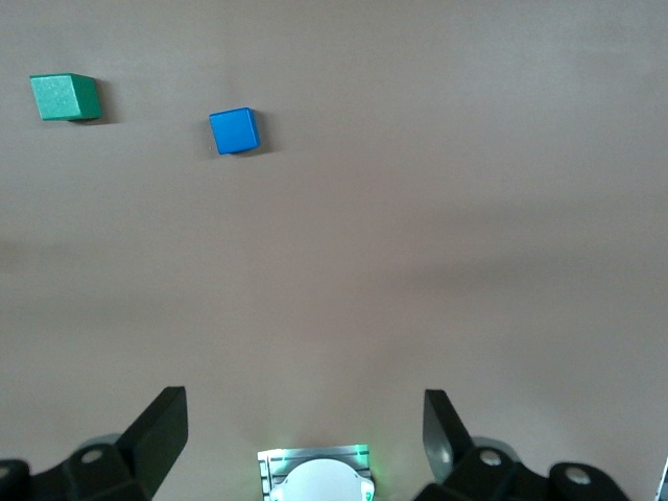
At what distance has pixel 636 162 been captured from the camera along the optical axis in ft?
1.94

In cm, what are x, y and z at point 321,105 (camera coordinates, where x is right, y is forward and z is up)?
(-2.0, 54.3, 19.7)

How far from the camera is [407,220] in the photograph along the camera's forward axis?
598 mm

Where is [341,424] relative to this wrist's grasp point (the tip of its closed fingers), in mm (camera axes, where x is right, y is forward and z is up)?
(20, 536, -240)

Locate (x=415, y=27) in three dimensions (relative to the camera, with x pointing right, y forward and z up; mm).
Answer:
(103, 521, 292)

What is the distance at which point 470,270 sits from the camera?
2.058 ft

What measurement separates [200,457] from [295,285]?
0.37m

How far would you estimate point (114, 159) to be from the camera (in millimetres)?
546

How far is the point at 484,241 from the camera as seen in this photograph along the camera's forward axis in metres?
0.61

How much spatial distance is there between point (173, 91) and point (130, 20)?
93mm

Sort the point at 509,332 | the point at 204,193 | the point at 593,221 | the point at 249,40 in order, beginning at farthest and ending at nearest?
the point at 509,332
the point at 593,221
the point at 204,193
the point at 249,40

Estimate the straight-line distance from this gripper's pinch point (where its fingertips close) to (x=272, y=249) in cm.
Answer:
44.7

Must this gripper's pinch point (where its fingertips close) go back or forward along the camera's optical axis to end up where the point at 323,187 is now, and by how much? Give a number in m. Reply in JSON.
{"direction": "forward", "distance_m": 0.412}

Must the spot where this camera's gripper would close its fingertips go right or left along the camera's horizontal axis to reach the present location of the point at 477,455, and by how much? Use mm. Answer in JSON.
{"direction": "right", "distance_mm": 48}

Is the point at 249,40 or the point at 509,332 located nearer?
the point at 249,40

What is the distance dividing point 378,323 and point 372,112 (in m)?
0.32

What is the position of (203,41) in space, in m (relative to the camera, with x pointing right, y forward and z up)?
(-0.170, 0.510, 0.269)

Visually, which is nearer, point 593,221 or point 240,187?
point 240,187

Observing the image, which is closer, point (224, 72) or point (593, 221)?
point (224, 72)

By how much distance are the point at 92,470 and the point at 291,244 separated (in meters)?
0.50

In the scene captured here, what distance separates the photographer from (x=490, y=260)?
0.62m

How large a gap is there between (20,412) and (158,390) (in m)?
0.23

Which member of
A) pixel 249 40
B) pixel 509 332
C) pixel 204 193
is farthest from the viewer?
pixel 509 332

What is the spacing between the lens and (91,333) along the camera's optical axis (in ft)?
2.04

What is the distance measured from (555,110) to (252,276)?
496mm

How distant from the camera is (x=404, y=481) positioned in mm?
748

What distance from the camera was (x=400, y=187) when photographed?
0.58m
